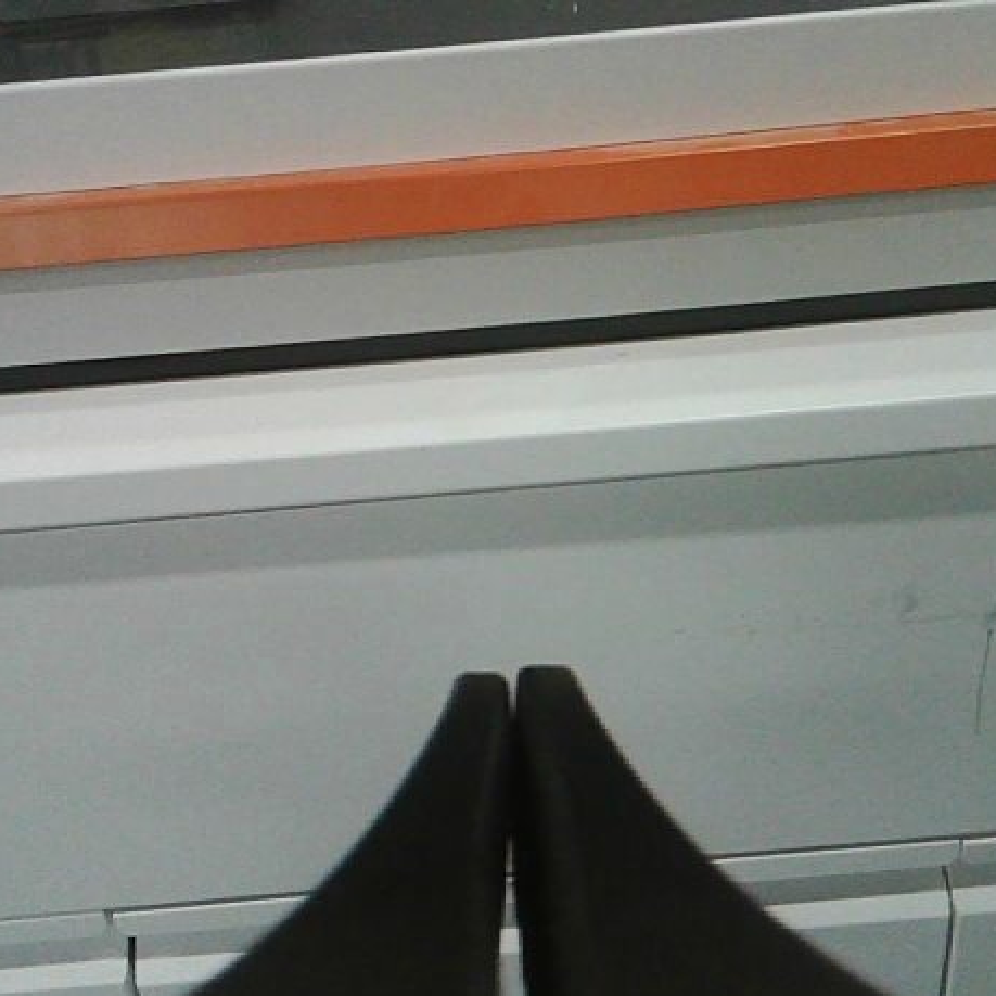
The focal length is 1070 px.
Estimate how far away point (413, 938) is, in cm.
6.8
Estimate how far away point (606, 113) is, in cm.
37.0
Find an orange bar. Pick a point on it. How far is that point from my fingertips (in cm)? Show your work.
Where the fingertips would meet: pixel (511, 739), depth ~ 12.0 cm
Orange bar: pixel (537, 183), depth ~ 36.0 cm
Ahead = object depth - fingertip depth = 36.0 - 12.0 = 24.0 cm
Right of the fingertips ~ 0.9 cm
Down from the fingertips ~ -12.7 cm
Distance = sqrt(ahead**2 + right**2 + down**2) = sqrt(24.0**2 + 0.9**2 + (-12.7)**2) = 27.2 cm
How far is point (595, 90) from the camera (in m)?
0.367
